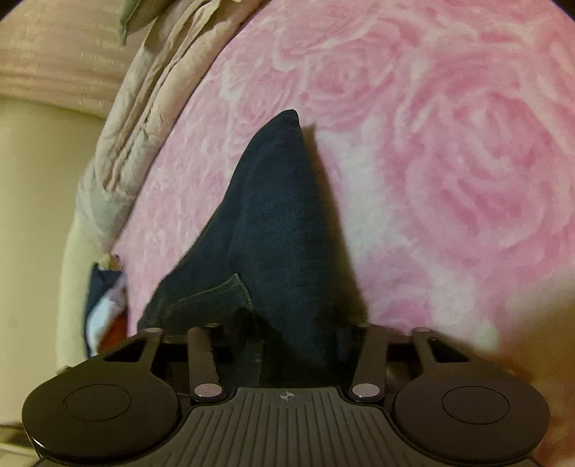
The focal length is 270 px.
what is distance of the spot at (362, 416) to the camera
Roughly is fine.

5 centimetres

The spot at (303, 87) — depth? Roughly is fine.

21 centimetres

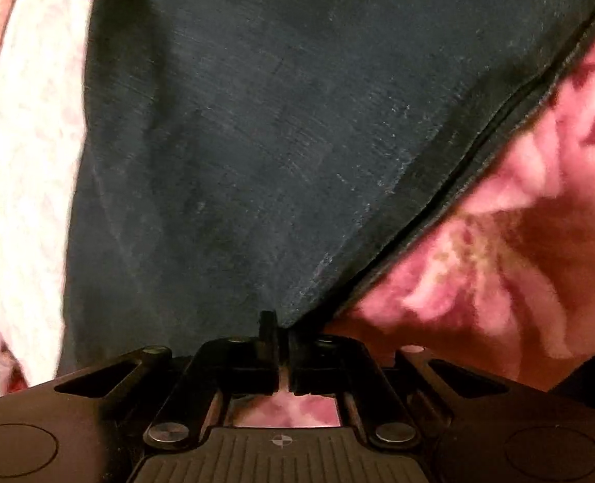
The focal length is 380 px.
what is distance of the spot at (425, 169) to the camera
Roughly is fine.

12 centimetres

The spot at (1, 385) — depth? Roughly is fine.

48 centimetres

